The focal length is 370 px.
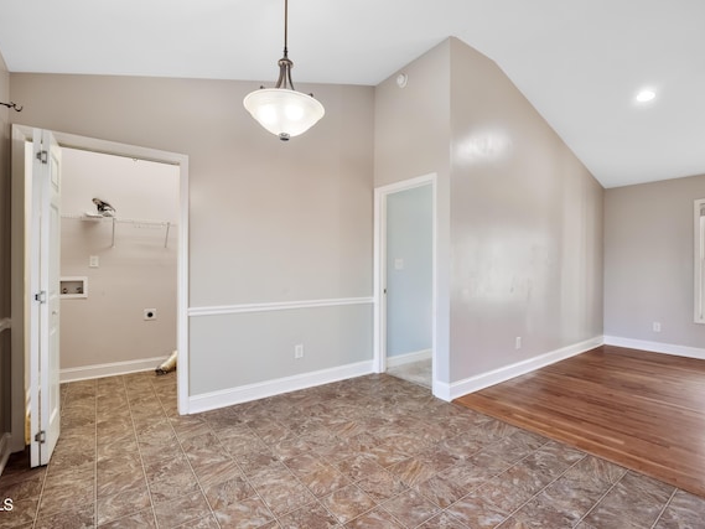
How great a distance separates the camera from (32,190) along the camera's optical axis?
223 cm

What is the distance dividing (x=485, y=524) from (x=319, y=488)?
0.86 m

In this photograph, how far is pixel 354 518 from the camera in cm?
178

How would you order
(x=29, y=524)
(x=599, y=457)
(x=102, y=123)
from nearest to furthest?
(x=29, y=524)
(x=599, y=457)
(x=102, y=123)

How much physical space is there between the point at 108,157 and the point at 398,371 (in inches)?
153

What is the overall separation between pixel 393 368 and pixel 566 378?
1.84m

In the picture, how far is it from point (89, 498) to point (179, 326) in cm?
126

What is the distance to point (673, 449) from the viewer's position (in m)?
2.33

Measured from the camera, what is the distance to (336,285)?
12.4 ft

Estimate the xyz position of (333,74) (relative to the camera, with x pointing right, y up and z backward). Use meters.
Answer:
(-0.17, 1.79, -3.50)

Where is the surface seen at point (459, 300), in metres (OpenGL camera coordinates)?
(0.96, -0.32, -3.29)

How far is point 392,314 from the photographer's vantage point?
4229 mm

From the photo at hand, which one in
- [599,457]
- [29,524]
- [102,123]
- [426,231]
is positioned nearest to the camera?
[29,524]

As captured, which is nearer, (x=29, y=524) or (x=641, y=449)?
(x=29, y=524)

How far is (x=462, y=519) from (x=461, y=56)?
11.3 feet

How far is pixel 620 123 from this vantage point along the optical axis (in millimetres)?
3982

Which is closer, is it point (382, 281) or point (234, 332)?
point (234, 332)

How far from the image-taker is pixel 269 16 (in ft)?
7.97

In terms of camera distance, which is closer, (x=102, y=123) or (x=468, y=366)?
(x=102, y=123)

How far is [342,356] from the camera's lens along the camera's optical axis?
3.83 metres

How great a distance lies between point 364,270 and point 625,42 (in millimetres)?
3064

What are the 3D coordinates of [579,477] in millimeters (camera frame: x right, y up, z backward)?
(1304, -1224, -2064)

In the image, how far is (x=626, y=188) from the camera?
17.0 ft
